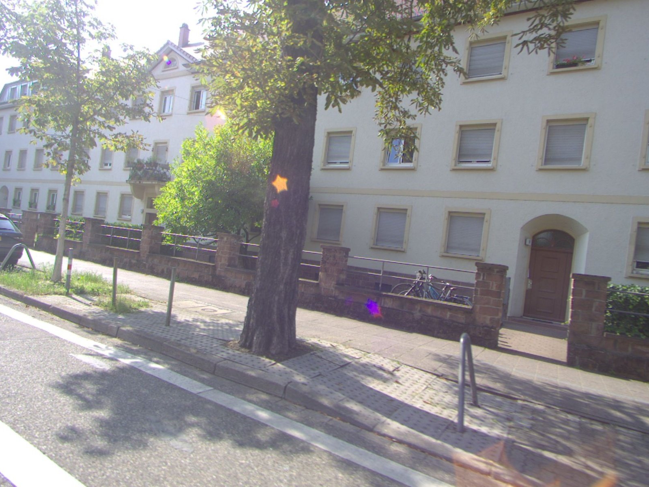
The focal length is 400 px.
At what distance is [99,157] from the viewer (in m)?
25.9

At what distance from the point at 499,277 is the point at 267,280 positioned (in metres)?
5.03

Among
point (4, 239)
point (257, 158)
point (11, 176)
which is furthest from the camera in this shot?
point (11, 176)

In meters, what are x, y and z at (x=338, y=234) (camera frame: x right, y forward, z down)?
(0.56, 16.81, -0.35)

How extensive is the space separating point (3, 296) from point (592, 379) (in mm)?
10565

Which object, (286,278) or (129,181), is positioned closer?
(286,278)

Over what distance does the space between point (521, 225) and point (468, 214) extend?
1711 millimetres

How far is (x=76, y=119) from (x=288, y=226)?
6.68 metres

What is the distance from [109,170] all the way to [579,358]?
26.4 meters

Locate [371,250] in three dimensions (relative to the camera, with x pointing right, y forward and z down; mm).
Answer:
(1826, 15837, 264)

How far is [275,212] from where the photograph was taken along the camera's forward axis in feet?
16.8

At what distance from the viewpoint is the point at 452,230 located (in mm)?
14529

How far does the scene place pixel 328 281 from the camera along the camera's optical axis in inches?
387

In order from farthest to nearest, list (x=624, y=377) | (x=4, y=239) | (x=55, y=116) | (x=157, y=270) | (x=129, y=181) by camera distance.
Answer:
(x=129, y=181) > (x=157, y=270) > (x=4, y=239) > (x=55, y=116) > (x=624, y=377)

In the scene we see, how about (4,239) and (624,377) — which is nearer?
(624,377)

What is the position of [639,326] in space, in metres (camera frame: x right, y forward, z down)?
(5.54, 7.23, 1.41)

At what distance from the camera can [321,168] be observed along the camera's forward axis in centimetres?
1723

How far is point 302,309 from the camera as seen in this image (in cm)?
979

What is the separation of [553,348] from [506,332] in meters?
1.51

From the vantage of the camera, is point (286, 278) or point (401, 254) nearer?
point (286, 278)

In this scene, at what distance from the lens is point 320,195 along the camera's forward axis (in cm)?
1720

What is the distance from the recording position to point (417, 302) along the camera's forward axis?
8.63 m

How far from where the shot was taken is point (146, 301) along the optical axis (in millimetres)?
8325
